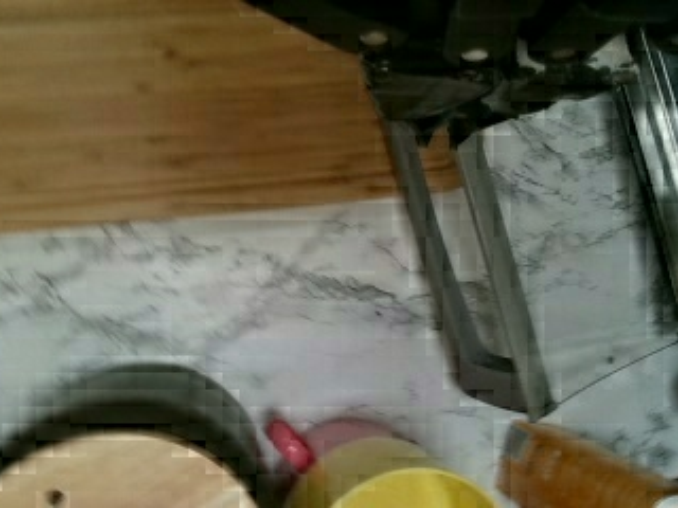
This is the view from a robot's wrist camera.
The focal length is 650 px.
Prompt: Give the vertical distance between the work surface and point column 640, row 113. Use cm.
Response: Its height is 4 centimetres.

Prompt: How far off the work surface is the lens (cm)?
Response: The camera is at 45 centimetres.

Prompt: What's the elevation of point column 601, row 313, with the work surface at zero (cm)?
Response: It's 0 centimetres up.

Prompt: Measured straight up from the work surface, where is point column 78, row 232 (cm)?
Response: It's 0 centimetres up.

